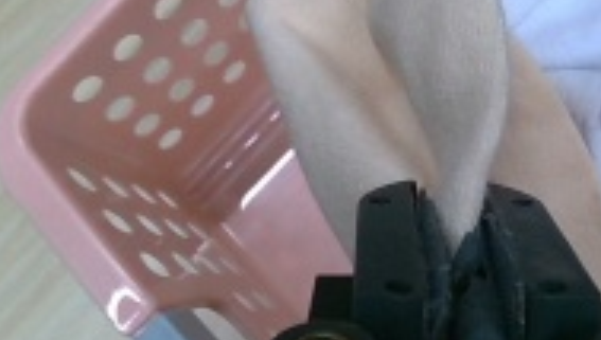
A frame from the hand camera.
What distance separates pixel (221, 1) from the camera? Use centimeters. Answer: 20.4 cm
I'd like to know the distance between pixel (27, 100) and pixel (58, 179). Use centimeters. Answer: 2.2 cm
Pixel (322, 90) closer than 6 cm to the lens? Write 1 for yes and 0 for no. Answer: 0
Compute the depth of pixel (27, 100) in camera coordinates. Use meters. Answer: 0.178 m
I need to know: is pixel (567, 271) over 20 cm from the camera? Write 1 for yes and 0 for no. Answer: 0
